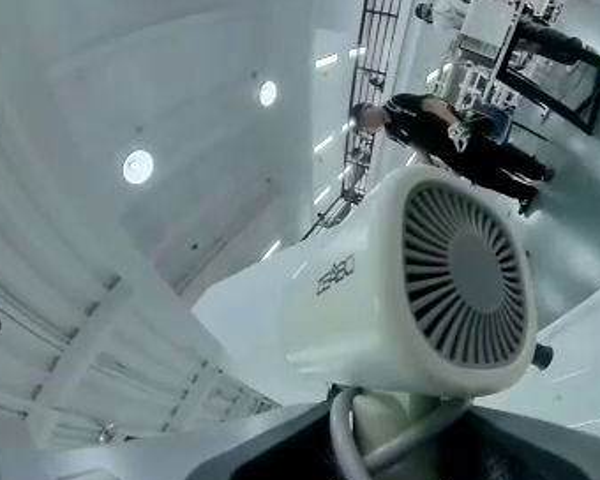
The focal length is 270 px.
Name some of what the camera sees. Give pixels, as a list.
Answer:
- dryer (413, 288)

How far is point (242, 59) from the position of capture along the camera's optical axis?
18.179 ft

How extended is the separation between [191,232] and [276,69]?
14.092 feet

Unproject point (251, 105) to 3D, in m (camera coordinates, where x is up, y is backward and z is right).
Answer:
(3.192, -6.379, -1.273)

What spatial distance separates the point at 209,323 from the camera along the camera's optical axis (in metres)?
3.821

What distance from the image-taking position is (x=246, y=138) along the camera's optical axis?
682.4 cm

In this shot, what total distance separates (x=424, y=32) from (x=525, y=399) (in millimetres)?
6064

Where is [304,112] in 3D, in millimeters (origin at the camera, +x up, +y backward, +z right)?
(3590, -7422, -16)

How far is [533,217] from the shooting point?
1.459 metres

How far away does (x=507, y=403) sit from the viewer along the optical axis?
344 mm

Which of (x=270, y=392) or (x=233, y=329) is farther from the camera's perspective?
(x=233, y=329)

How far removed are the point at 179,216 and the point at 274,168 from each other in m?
3.057

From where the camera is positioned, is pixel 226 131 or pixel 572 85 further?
pixel 226 131

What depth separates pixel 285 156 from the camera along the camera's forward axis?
804.3 centimetres

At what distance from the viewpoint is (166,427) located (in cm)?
278.0

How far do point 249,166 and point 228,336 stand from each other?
197.89 inches

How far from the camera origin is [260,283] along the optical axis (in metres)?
4.372

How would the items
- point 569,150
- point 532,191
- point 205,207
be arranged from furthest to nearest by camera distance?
point 205,207 → point 532,191 → point 569,150
